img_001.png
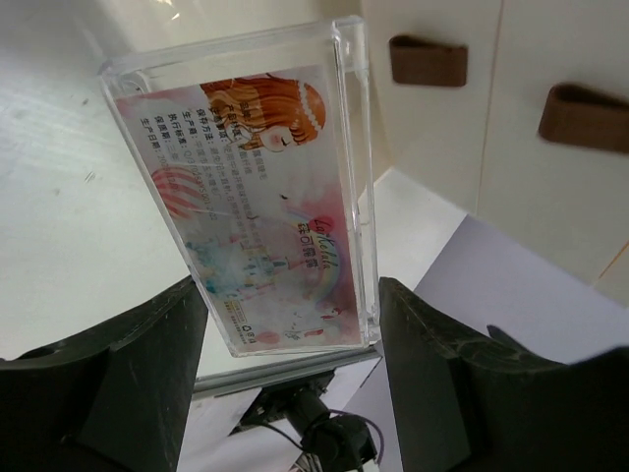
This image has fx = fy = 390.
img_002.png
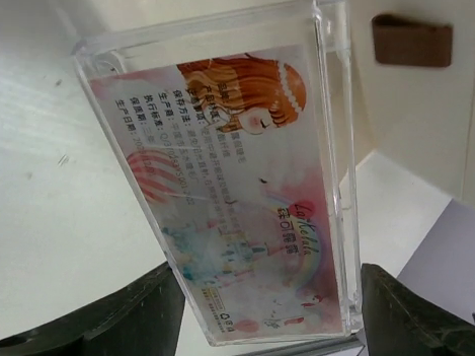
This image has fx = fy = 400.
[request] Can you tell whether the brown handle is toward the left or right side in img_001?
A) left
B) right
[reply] B)
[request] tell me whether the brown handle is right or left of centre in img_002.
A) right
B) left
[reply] A)
